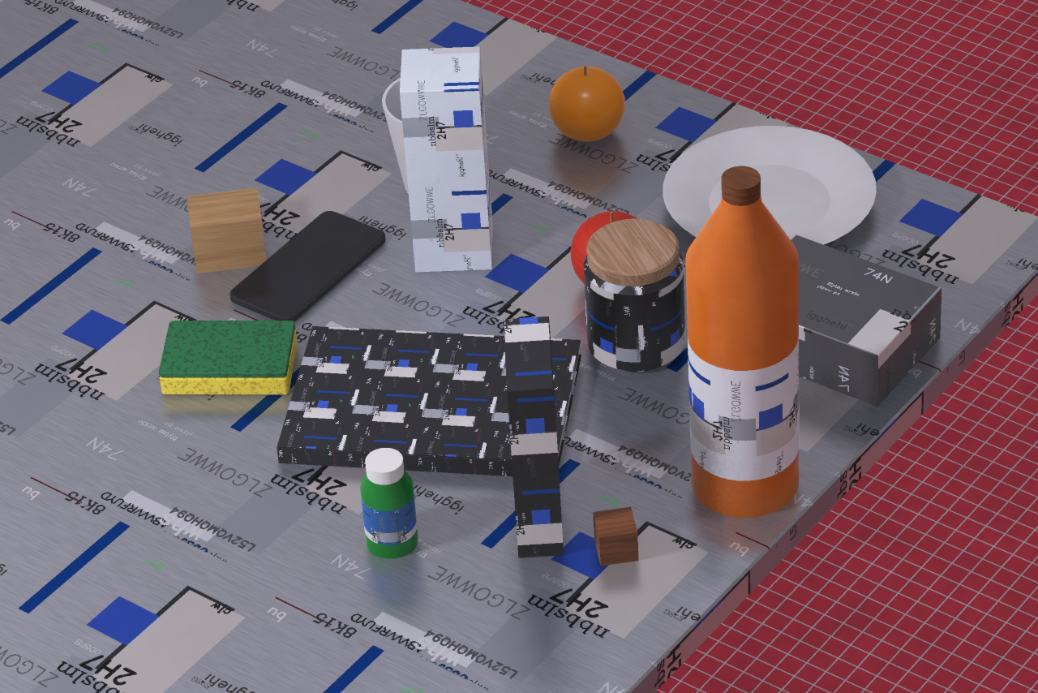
Would the box at x=533, y=436 make it through a 0.05 m-wide passage?
A: Yes
B: No
-> A
The bottle at x=743, y=355 less wide than 0.058 m?
A: Yes
B: No
-> B
The length of the box at x=533, y=436 is what?
A: 0.2 m
B: 0.4 m
-> A
